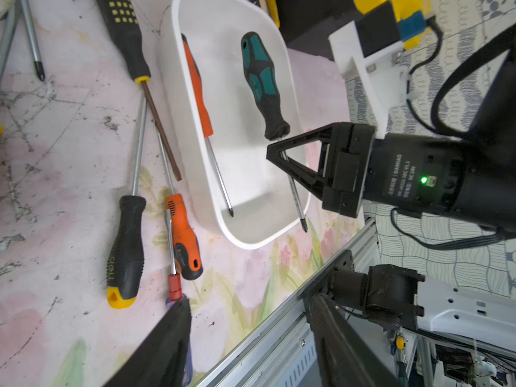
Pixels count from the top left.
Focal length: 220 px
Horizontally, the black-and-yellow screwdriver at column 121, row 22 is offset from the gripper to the left.
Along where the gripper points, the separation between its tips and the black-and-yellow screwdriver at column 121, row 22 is 16.6 cm.
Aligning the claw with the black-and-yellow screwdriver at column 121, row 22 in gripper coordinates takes 11.3 cm to the left and 12.4 cm up.
